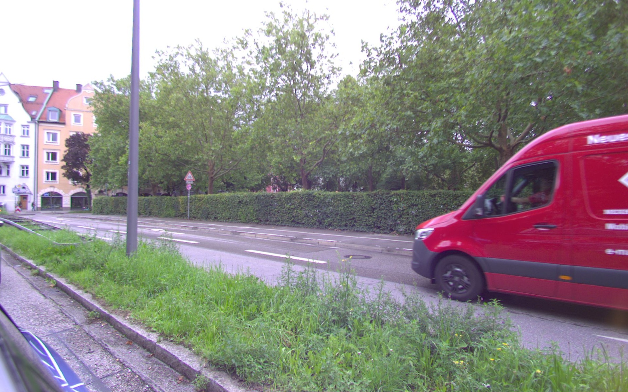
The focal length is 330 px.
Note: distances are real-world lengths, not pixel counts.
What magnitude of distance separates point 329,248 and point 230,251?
343 centimetres

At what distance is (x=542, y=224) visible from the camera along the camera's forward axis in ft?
13.9

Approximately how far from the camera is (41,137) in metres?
59.2

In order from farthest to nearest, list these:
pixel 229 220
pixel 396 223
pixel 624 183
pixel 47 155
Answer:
pixel 47 155, pixel 229 220, pixel 396 223, pixel 624 183

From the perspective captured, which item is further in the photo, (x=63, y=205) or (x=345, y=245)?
(x=63, y=205)

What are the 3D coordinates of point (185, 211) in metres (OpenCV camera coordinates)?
(-9.71, 1.27, 25.71)

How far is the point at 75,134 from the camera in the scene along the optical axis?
6119cm

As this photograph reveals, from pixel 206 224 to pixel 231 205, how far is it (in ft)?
6.42

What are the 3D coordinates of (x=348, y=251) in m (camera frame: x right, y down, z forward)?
(1.30, 1.80, 10.73)

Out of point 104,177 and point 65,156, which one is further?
point 65,156

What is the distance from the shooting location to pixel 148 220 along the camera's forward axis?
25549 millimetres

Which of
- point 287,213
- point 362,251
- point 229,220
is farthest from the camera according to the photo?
point 229,220

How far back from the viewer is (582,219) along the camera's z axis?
13.0 ft

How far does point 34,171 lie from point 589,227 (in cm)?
7613

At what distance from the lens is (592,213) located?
12.8 ft

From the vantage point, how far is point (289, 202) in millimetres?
18051

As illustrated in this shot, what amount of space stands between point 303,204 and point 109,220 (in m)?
20.8

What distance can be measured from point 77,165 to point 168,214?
3628 centimetres

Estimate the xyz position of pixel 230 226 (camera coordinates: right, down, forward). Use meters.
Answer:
(-4.65, 1.84, 19.33)

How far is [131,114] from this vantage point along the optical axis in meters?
6.06

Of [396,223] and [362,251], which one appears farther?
[396,223]

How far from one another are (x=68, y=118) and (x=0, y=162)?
504 inches

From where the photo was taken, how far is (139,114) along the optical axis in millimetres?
6220
